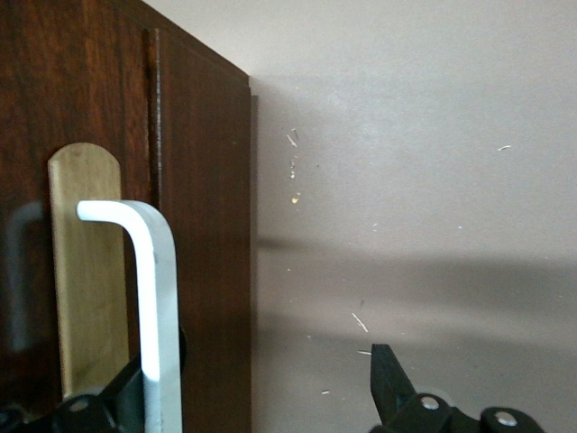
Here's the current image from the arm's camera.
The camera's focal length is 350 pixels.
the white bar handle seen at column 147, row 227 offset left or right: 4.0 centimeters to the left.
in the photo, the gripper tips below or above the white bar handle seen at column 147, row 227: Below.
